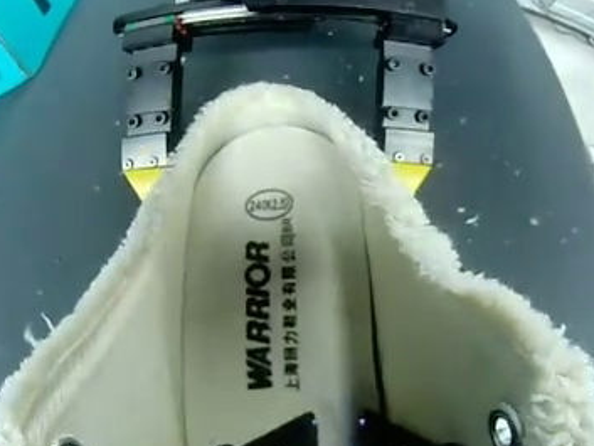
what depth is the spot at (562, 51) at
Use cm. about 128.2 centimetres
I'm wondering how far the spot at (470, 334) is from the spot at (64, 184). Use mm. about 199 millimetres
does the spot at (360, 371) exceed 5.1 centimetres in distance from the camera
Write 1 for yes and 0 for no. 1
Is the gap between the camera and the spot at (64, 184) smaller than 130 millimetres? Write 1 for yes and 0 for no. 0
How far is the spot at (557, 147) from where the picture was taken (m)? about 0.179 metres
